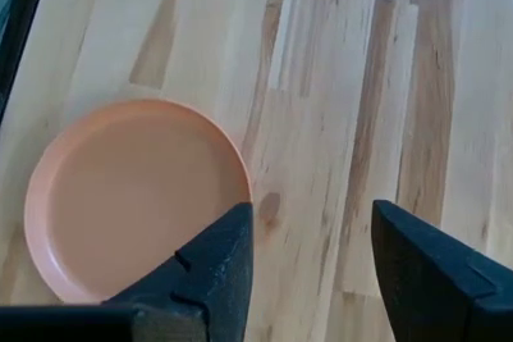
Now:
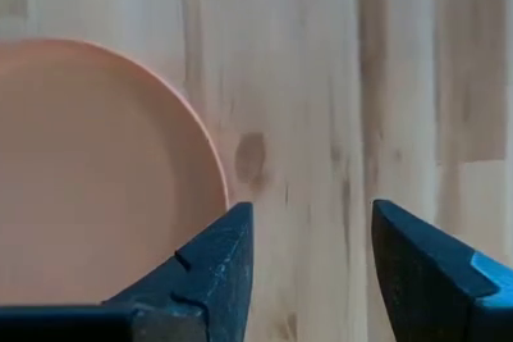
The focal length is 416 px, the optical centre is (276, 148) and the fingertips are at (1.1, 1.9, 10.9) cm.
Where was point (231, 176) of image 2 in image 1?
[254, 215]
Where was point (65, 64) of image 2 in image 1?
[175, 120]
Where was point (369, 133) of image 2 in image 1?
[349, 210]
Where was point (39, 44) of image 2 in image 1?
[164, 104]
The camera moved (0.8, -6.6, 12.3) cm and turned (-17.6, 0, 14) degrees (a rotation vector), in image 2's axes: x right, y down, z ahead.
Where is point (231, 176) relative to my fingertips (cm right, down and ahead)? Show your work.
Same point in image 1: (254, 215)
Lens distortion: small
Corrected for the turn = (254, 215) rotated by (17.6, 0, -14) degrees = (255, 91)
Shift in y = 91 - 176 = -85 px
Pixels from centre = 91 - 148 = -57 px
Depth = (focal length * move down - pixels from centre * move ahead) / shift = (416 * (-6.6) - (-57) * 12.3) / (-85) = (-2745.6 - (-701.1)) / (-85) = -2044.5 / (-85) = 24.1 cm
Right of the camera = (x - centre x) * depth / focal length = (231 - 276) * 24.1 / 416 = -2.6 cm
Down from the camera = (y - centre y) * depth / focal length = (176 - 148) * 24.1 / 416 = 1.6 cm
Offset = (right, down, depth) - fingertips = (-2.6, 1.6, 24.1) - (1.1, 1.9, 10.9) = (-3.7, -0.3, 13.2) cm
If I closed now, would that point be between the fingertips? no
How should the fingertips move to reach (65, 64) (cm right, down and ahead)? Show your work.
Same point in image 1: (175, 120)
Lens distortion: small
Corrected for the turn = (175, 120) rotated by (17.6, 0, -14) degrees = (149, 14)
Shift in x = 149 - 65 = 84 px
Pixels from centre = 149 - 276 = -127 px
Depth = (focal length * move right - pixels from centre * move ahead) / shift = (416 * 0.8 - (-127) * 12.3) / 84 = (332.8 - (-1562.1)) / 84 = 1894.9 / 84 = 22.6 cm
Right of the camera = (x - centre x) * depth / focal length = (65 - 276) * 22.6 / 416 = -11.5 cm
Down from the camera = (y - centre y) * depth / focal length = (64 - 148) * 22.6 / 416 = -4.6 cm
Offset = (right, down, depth) - fingertips = (-11.5, -4.6, 22.6) - (1.1, 1.9, 10.9) = (-12.6, -6.5, 11.7) cm
If I closed now, would that point be between the fingertips? no
